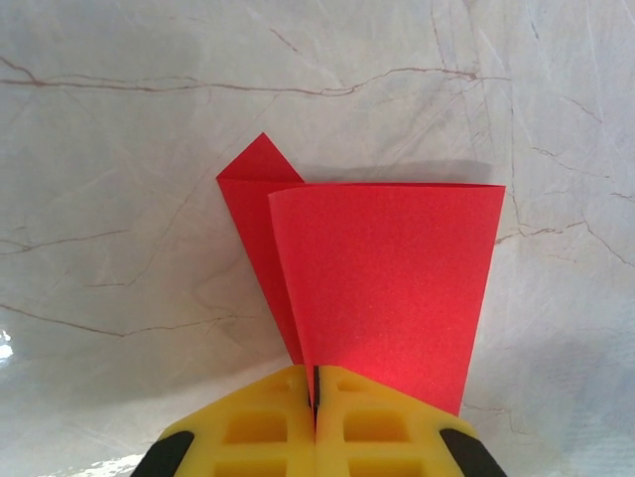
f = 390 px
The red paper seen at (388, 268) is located 3.7 centimetres from the end effector's fingertips.
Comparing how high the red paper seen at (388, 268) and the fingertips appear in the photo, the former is higher.
